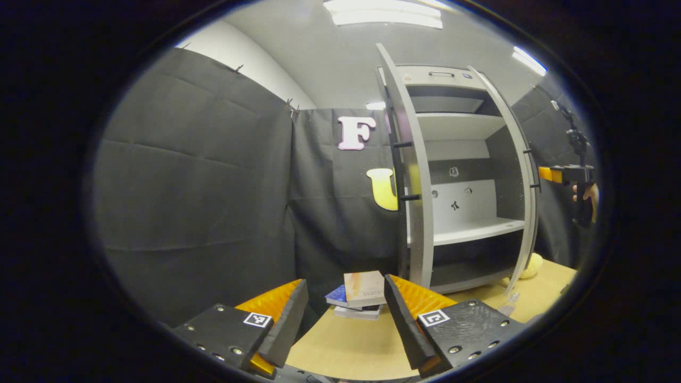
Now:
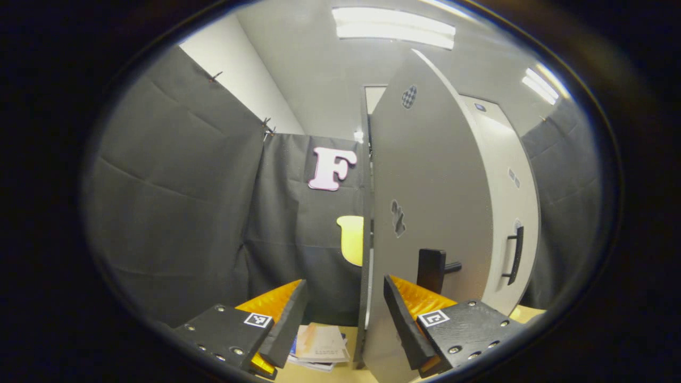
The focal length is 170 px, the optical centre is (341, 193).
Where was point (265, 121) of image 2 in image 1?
[288, 101]
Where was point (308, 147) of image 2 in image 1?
[332, 118]
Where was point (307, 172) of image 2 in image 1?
[336, 137]
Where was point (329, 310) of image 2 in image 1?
[367, 256]
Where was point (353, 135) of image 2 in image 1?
[366, 106]
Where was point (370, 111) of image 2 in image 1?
[385, 83]
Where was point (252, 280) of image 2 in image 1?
[297, 237]
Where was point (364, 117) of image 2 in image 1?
[382, 87]
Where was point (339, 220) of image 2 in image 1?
[368, 173]
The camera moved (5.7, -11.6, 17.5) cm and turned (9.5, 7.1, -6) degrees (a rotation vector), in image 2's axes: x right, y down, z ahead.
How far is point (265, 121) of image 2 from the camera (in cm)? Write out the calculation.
In image 1: (288, 101)
Lens distortion: too large to triangulate
Depth: about 108.9 cm
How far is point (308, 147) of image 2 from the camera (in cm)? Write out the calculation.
In image 1: (332, 118)
Lens distortion: too large to triangulate
Depth: about 107.1 cm
